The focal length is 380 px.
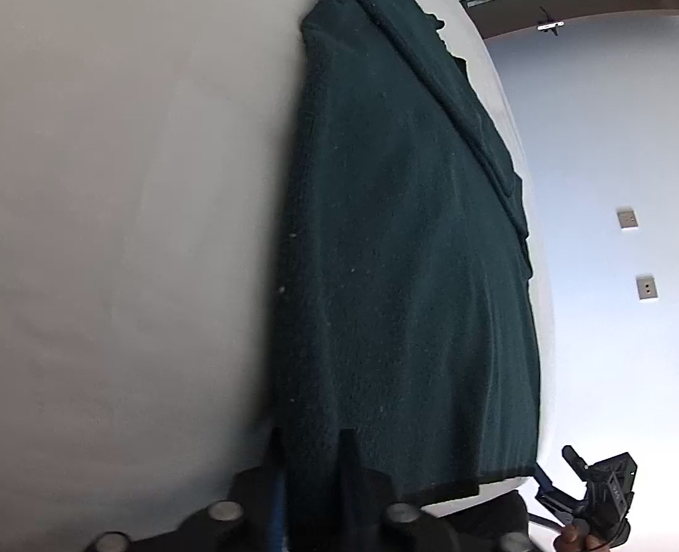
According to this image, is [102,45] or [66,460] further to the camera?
[102,45]

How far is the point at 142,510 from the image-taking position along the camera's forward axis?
7.6 cm

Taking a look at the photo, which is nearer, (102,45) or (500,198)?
(102,45)

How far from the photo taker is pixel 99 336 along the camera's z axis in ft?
0.259

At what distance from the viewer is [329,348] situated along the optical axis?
140 mm

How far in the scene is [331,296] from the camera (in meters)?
0.146

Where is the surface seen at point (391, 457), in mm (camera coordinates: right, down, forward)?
(25, 81, 156)

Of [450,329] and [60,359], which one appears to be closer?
[60,359]

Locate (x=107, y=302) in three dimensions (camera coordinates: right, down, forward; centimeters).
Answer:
(-5.8, 0.5, 8.2)

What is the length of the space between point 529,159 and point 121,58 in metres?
2.016

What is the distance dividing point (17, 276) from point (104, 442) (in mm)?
46

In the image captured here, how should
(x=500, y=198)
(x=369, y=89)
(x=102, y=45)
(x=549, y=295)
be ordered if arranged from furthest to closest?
(x=549, y=295) > (x=500, y=198) > (x=369, y=89) > (x=102, y=45)

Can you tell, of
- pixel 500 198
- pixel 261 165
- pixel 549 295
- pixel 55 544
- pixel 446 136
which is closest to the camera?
pixel 55 544

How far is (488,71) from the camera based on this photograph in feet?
2.942

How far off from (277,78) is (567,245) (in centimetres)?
169.3

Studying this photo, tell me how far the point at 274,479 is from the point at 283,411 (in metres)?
0.028

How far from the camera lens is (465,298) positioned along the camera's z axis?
0.251 m

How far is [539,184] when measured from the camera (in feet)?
5.431

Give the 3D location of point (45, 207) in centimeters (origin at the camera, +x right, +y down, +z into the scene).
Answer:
(-7.1, -2.1, 7.2)

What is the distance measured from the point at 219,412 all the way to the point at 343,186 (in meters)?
0.110

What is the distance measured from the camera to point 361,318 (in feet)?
0.520

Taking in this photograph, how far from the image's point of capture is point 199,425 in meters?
0.097

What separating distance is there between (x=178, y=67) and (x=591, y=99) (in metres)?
2.254
